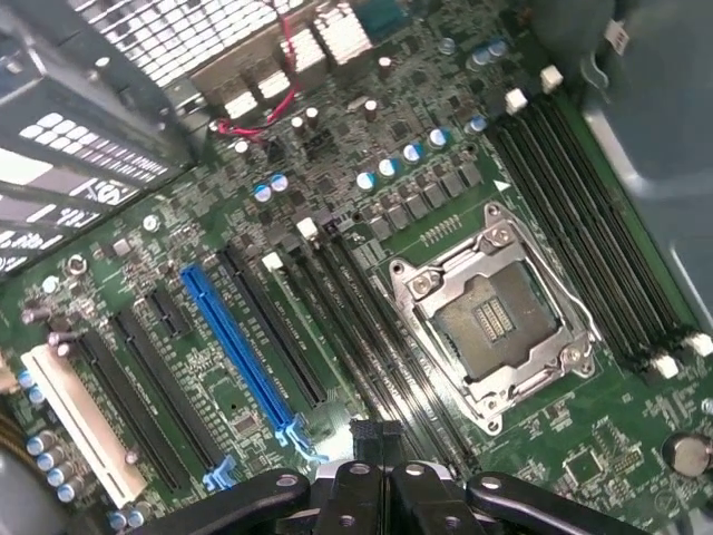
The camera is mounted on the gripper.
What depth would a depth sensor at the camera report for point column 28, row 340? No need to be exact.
It's 9 inches away.
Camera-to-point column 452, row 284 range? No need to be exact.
Somewhere near 8 inches.
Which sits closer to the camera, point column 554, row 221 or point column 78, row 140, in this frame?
Point column 78, row 140 is nearer.
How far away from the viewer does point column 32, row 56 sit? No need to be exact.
It's 4 inches away.
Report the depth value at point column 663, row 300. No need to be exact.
It's roughly 9 inches from the lens.
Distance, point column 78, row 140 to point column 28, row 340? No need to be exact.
It's about 5 inches.
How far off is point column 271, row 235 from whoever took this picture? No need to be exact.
Roughly 8 inches from the viewpoint.
